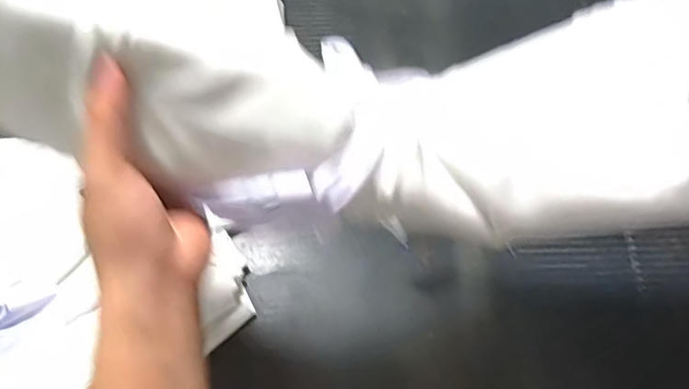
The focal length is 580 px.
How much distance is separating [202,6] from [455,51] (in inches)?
15.26

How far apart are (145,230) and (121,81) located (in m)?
0.08

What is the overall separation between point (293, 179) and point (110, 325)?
130 millimetres

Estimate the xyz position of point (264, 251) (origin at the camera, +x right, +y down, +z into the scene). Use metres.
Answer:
(-0.099, 0.069, 0.712)

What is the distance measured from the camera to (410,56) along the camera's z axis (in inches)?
34.13

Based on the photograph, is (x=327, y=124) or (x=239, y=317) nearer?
(x=327, y=124)

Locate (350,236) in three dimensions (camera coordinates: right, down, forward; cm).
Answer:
(0.6, 5.2, 73.1)

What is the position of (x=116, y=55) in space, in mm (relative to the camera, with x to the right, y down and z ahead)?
(-125, -76, 312)

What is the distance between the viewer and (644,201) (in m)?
0.33

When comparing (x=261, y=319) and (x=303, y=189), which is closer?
(x=303, y=189)

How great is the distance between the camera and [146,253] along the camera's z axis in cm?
32.2

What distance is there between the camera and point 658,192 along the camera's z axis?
0.32 metres

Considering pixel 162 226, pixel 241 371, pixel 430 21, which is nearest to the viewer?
pixel 162 226

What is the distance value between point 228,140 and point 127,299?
10.6 cm

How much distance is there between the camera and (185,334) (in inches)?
12.95

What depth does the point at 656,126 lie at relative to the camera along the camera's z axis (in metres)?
0.34

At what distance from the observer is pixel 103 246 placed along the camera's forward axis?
1.047 ft

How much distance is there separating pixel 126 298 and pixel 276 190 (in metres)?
0.10

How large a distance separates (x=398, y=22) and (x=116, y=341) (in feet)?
2.38

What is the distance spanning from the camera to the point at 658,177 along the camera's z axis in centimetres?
32.4

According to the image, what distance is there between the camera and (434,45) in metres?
0.90

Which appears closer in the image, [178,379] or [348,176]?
[178,379]

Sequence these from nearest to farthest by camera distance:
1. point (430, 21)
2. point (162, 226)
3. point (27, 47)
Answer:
point (27, 47), point (162, 226), point (430, 21)
